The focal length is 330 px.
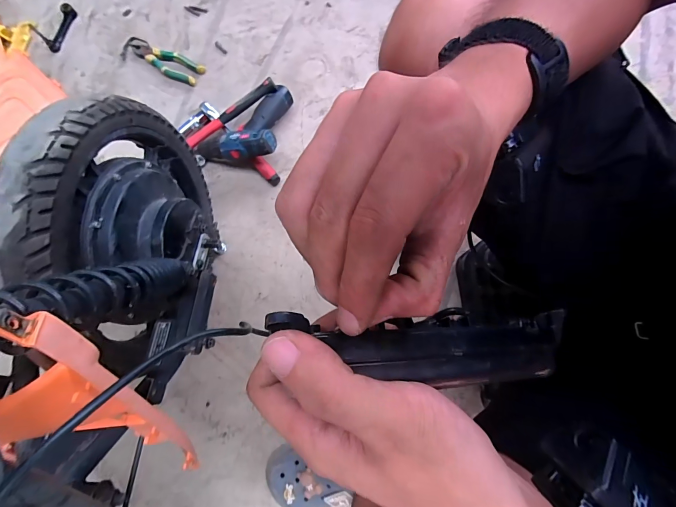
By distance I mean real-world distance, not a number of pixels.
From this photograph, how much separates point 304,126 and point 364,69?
19.9 centimetres

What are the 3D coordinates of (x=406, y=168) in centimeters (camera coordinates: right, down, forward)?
(2.2, -2.7, 10.5)

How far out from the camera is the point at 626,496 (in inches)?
6.17

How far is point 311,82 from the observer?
76.6 cm

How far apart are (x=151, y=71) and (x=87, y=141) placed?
1.853 feet

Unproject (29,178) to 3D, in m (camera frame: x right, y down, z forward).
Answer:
(-0.282, -0.069, 0.301)

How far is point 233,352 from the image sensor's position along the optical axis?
24.91 inches

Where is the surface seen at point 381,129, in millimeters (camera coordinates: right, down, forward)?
(15, -42, 112)

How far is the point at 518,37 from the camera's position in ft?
0.571

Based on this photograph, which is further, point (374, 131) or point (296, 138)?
point (296, 138)

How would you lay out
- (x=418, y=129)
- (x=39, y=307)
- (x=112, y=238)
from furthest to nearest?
(x=112, y=238) > (x=39, y=307) > (x=418, y=129)

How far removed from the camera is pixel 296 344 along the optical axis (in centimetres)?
12.4

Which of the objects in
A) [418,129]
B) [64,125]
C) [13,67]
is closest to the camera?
[418,129]

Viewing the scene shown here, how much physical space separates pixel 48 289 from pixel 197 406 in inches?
18.43

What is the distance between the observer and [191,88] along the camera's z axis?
76.5 centimetres

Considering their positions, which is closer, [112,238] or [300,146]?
[112,238]

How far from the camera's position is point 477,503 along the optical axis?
0.125m

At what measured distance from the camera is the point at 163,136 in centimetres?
48.8

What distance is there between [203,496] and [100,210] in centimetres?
52.3

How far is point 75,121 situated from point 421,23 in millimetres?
349

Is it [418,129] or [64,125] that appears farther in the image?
[64,125]

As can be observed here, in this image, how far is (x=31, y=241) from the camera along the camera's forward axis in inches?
11.79

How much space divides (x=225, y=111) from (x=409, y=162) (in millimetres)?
697
